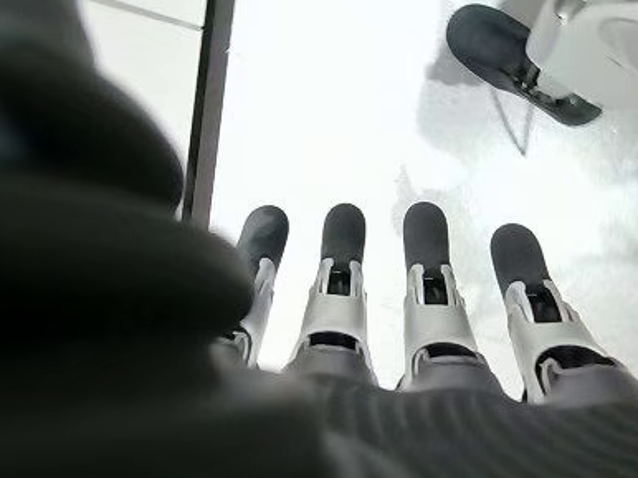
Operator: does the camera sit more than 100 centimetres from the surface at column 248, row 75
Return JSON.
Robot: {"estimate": false}
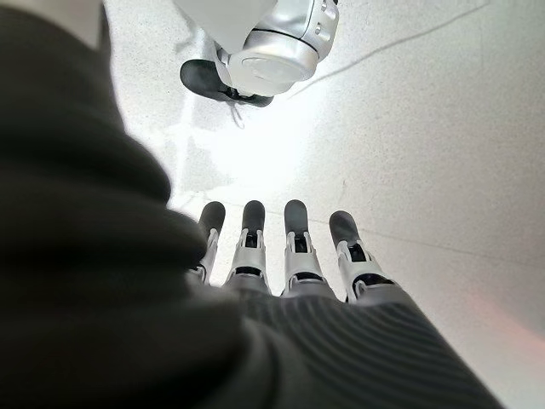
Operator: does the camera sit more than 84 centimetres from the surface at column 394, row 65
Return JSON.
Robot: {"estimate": false}
